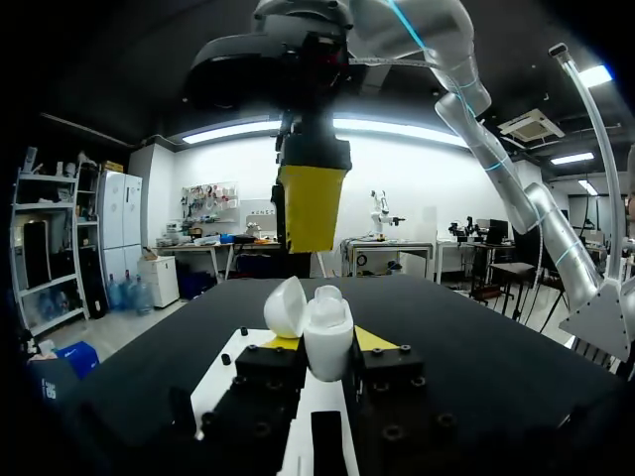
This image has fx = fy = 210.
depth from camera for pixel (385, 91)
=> 247 cm.
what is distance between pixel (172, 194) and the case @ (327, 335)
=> 420 cm.
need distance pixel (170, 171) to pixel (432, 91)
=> 477 cm.
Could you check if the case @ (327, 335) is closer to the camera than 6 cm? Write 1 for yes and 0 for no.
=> 0
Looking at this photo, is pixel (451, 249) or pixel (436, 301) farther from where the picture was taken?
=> Pixel (451, 249).
